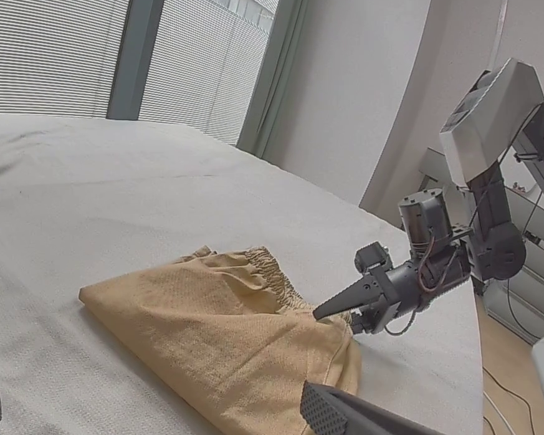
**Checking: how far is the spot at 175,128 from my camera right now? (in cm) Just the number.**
151

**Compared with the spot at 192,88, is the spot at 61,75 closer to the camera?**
yes

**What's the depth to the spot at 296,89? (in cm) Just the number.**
212

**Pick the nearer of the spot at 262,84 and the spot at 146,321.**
spot at 146,321

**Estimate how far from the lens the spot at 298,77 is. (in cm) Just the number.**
210

